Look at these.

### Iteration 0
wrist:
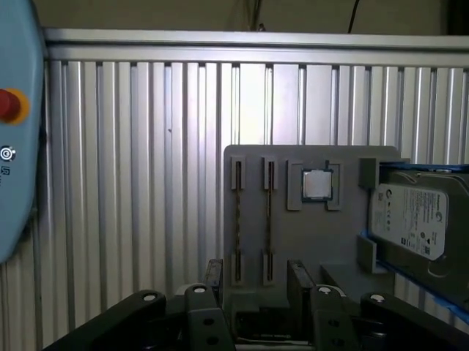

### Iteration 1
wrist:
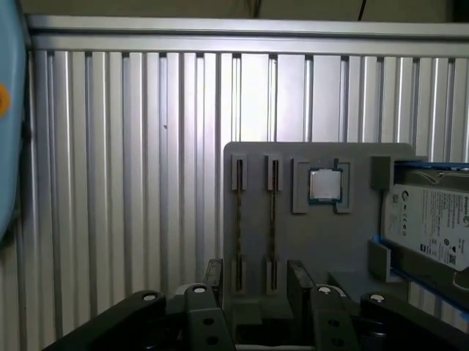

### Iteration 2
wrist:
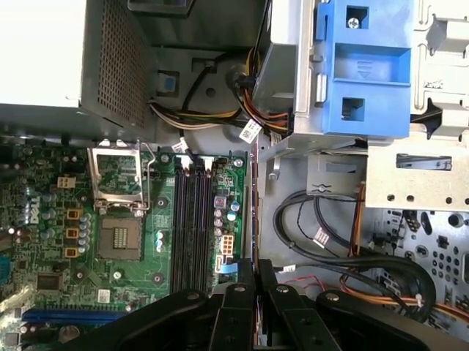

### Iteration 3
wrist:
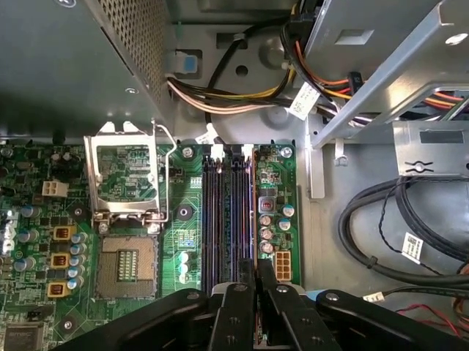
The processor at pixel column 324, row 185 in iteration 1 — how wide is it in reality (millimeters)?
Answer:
Around 34 mm across.

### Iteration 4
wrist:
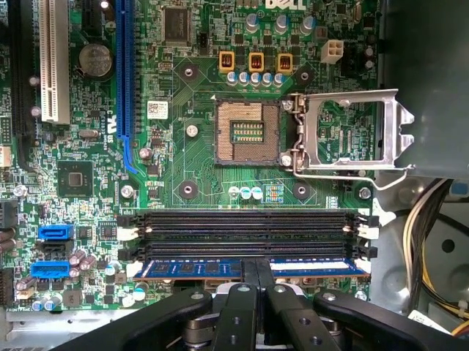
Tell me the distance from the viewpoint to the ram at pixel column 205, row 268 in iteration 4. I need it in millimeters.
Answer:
Estimated at 176 mm.
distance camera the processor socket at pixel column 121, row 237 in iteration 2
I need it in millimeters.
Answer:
That's 282 mm.
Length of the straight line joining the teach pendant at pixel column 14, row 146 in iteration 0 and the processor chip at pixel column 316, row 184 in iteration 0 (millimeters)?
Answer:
About 326 mm.
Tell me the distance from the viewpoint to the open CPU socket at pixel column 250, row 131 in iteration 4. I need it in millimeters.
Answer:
It's roughly 189 mm from the lens.
